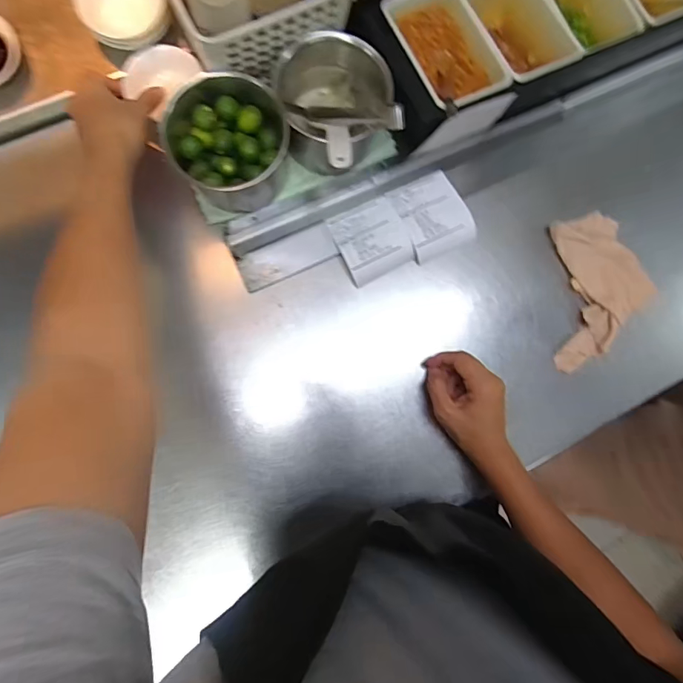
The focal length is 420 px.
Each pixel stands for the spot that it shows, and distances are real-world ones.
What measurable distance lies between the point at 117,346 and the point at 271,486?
0.852ft

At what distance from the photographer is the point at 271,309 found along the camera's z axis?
0.478m

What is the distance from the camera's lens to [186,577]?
0.435 meters

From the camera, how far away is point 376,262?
47.5cm

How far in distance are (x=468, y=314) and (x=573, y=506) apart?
1.798 ft

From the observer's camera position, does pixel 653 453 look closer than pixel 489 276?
No

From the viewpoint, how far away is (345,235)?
0.478m

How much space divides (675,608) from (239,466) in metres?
1.642

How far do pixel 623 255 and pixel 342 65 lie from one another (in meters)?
0.381

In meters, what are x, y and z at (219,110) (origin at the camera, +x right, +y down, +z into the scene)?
(-0.126, -0.240, 0.425)

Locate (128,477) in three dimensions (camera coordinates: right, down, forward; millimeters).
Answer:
(-128, 81, 258)

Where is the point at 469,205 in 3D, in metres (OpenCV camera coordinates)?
(0.150, -0.161, 0.488)

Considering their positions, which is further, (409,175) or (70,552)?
(409,175)

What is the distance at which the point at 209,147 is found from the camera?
443 mm

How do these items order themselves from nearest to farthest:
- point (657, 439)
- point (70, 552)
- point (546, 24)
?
point (70, 552) < point (546, 24) < point (657, 439)

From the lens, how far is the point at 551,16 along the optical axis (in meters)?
0.445

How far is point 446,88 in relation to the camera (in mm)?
450

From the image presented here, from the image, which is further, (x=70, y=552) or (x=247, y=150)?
(x=247, y=150)

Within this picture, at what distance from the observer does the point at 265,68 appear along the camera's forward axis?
1.408ft

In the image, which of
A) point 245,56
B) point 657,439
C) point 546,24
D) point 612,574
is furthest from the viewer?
point 657,439

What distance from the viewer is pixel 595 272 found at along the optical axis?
0.488 meters

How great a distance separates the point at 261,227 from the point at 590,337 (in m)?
0.401

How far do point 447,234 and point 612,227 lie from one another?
0.669 ft
